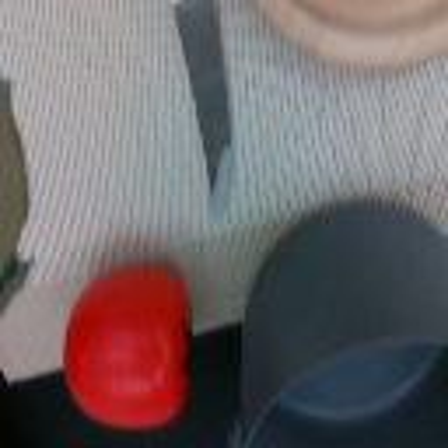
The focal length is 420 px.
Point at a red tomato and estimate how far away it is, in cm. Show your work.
Location: (127, 348)
Opposite edges: (64, 350), (183, 350)
Size in the image = 183 − 64 = 119 px
Physical size ≈ 5.1 cm
Depth = focal length × physical size ÷ size in the image = 420 × 5.1 ÷ 119 = 18.0 cm
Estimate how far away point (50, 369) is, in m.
0.226
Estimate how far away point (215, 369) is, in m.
0.231
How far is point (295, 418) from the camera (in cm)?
24.2
